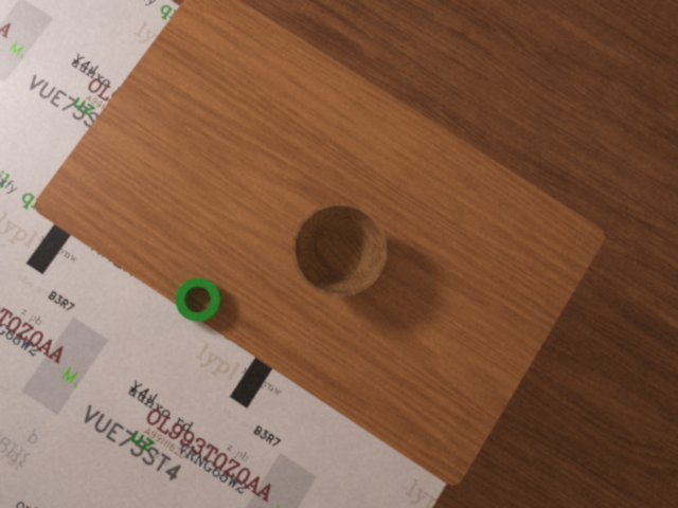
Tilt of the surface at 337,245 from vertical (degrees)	90°
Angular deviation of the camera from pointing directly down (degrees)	7°
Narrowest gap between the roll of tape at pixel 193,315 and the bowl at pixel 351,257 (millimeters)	105mm
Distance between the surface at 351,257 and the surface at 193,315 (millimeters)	207mm
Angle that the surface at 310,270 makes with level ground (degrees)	64°
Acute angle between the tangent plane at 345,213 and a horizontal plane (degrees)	69°
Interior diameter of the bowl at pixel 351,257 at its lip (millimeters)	105mm
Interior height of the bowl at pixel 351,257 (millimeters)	52mm
